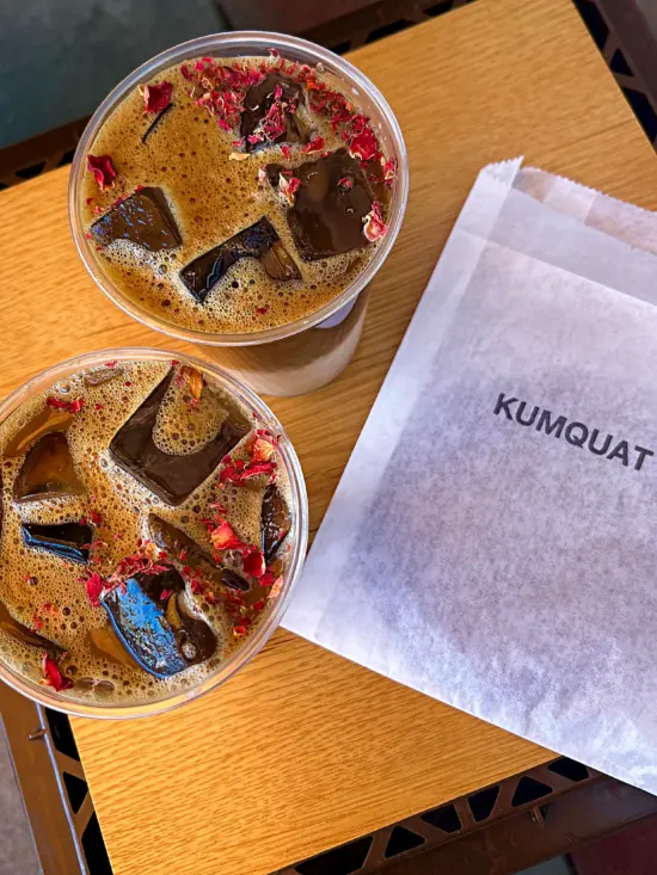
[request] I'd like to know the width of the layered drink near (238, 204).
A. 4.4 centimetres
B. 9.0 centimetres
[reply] B.
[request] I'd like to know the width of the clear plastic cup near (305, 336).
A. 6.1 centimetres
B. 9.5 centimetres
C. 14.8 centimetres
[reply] B.
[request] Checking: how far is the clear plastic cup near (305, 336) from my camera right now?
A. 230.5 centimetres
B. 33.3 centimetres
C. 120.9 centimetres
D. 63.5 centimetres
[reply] B.
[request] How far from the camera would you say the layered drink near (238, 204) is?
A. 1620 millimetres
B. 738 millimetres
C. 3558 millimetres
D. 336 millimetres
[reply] D.
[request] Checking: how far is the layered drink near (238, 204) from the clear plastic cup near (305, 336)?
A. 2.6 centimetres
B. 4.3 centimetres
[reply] B.
